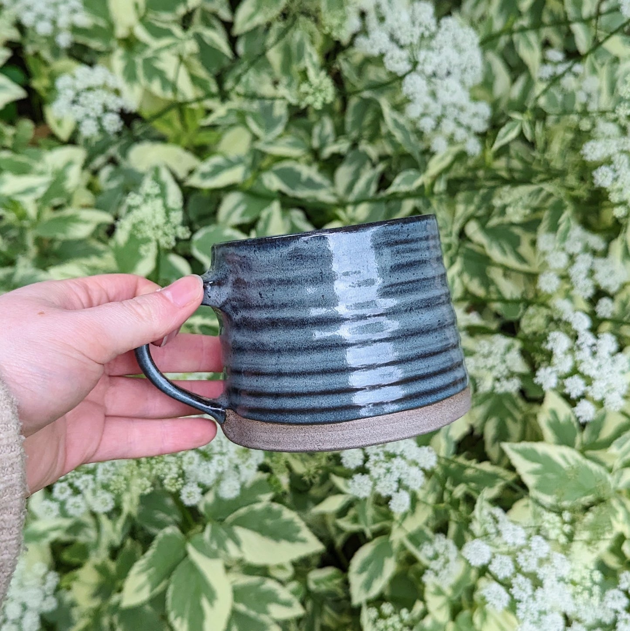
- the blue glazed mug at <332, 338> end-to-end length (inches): 5.2
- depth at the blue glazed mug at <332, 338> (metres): 0.368
